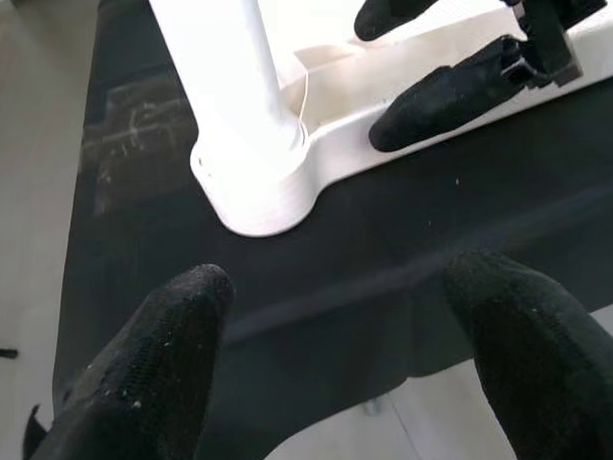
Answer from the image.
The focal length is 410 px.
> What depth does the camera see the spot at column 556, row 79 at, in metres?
0.16 metres.
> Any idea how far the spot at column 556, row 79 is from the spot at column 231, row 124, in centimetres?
Around 14 centimetres, point to point.
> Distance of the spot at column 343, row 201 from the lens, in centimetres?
The spot at column 343, row 201 sits about 23 centimetres away.
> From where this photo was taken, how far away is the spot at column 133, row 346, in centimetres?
I'd say 7 centimetres.
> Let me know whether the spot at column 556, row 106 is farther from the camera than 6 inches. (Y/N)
Y.
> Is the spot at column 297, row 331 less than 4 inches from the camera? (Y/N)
N.
